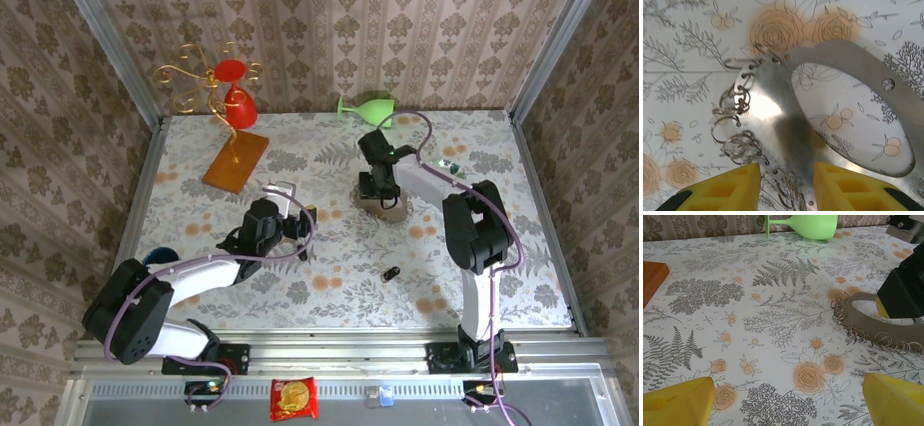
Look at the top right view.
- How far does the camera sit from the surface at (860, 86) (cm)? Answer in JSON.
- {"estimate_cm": 13}
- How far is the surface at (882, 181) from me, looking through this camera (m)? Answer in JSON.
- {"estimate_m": 0.07}
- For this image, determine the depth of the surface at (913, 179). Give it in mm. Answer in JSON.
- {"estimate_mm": 130}
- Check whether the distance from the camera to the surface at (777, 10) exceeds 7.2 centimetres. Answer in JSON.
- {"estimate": true}
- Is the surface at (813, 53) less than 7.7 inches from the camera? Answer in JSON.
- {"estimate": true}
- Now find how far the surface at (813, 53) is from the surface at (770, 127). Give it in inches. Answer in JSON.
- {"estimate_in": 3}
